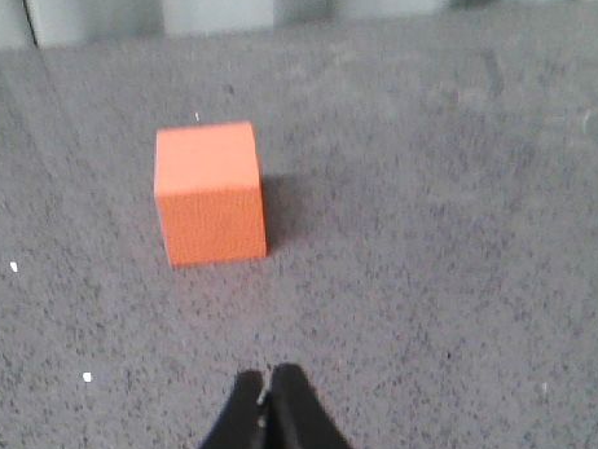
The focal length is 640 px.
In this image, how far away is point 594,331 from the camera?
346 mm

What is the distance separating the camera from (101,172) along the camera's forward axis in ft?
1.507

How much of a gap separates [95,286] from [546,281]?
263 mm

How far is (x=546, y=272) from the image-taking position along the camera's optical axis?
378mm

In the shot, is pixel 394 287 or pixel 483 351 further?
pixel 394 287

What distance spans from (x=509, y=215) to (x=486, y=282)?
63 millimetres

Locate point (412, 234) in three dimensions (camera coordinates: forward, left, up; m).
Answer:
(0.403, -0.071, -0.007)

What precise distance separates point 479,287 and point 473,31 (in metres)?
0.315

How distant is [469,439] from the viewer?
0.301 metres

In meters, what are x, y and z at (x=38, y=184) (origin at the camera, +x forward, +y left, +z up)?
(0.451, 0.187, 0.029)

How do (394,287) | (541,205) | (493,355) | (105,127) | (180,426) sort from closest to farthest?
(180,426), (493,355), (394,287), (541,205), (105,127)

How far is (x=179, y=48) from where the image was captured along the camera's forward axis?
59.4cm

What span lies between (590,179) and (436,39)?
0.215 metres

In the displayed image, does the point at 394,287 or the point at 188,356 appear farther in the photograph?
the point at 394,287

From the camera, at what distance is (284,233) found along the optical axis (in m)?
0.407

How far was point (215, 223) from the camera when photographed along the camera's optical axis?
366 mm

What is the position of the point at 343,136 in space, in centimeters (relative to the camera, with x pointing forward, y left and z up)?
(48.3, -3.3, 6.6)

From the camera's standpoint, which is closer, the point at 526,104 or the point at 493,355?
the point at 493,355

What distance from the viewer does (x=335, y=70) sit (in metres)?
0.556

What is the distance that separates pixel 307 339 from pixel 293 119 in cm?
21.4

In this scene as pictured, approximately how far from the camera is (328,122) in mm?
498

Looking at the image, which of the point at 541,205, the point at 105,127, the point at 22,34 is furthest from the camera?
the point at 22,34

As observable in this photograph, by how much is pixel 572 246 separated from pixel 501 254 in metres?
0.043
